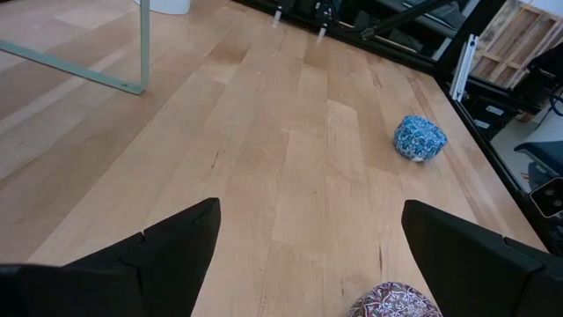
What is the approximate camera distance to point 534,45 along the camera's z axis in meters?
3.614

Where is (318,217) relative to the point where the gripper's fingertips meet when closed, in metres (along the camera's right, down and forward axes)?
(0.021, 0.033, 0.153)

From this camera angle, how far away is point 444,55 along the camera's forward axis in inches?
27.38

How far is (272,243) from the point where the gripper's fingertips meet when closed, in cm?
12.9

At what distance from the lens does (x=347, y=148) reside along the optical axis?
36.0 cm

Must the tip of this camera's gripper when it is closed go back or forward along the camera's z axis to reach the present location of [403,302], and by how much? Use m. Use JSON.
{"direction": "forward", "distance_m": 0.065}

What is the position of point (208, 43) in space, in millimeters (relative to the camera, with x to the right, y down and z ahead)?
(-120, -187, 451)

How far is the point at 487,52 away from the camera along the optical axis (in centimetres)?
390.9

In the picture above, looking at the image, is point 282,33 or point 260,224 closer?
point 260,224

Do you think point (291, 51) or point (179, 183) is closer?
point (179, 183)

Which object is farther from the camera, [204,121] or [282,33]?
[282,33]

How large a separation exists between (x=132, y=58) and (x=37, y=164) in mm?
193

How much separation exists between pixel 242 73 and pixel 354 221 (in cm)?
26.5

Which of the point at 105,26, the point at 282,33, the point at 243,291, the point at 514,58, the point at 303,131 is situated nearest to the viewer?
the point at 243,291

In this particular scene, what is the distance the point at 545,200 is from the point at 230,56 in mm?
485

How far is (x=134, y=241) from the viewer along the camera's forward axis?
6.9 cm

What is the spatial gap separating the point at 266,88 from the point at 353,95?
161 mm

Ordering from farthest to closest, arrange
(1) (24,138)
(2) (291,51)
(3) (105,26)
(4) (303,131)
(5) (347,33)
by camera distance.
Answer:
(5) (347,33), (2) (291,51), (3) (105,26), (4) (303,131), (1) (24,138)

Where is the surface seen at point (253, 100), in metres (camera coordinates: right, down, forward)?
(-0.039, -0.079, 0.372)

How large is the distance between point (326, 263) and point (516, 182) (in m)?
0.388

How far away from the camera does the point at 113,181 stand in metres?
0.222

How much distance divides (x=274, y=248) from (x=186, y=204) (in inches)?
3.07

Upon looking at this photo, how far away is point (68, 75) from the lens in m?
0.295

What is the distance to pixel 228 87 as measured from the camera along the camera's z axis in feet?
1.231

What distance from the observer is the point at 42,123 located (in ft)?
0.790

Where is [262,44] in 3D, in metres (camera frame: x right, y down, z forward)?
(-0.039, -0.212, 0.516)

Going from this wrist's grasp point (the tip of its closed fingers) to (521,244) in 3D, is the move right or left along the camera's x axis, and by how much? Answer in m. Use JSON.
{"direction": "right", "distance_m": 0.048}
